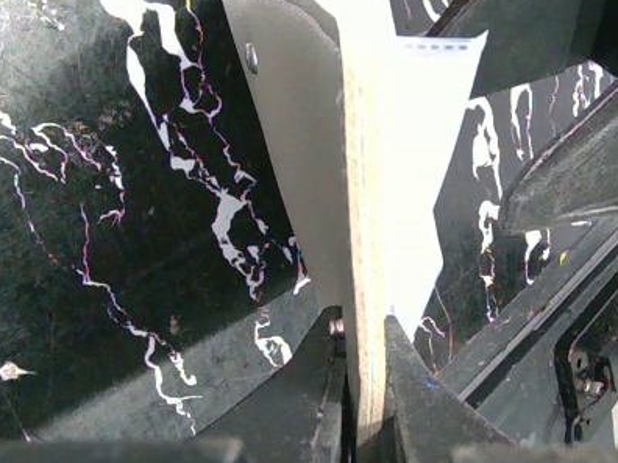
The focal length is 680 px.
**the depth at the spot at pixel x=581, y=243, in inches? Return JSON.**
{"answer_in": 14.9}

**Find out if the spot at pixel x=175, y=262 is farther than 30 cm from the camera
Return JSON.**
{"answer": false}

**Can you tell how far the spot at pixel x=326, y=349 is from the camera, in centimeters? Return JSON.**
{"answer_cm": 11.7}

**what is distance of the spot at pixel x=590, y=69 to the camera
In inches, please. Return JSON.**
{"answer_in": 14.7}

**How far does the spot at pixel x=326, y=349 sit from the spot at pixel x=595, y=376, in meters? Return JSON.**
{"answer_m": 0.316}

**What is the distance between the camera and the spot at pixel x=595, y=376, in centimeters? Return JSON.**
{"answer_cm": 37.9}

